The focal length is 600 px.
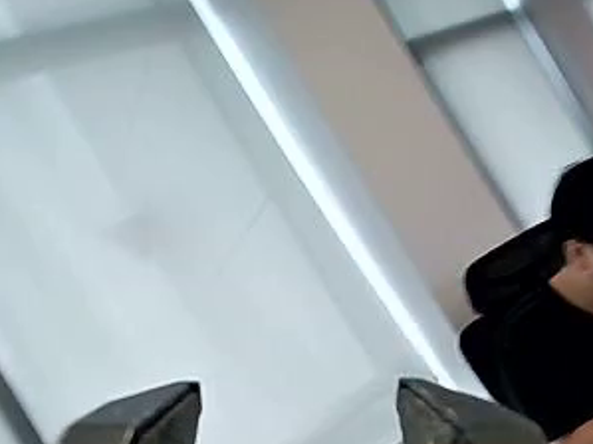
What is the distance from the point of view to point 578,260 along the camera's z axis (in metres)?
1.109

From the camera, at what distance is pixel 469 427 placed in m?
0.070

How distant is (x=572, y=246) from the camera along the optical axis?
1110 mm

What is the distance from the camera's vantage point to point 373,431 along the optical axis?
1.755m

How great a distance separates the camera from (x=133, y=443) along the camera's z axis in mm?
68

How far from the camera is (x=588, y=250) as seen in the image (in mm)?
1088

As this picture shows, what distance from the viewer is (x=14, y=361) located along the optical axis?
144.3 centimetres

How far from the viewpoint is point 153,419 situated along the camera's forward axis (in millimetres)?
74

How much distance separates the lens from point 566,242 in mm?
1112
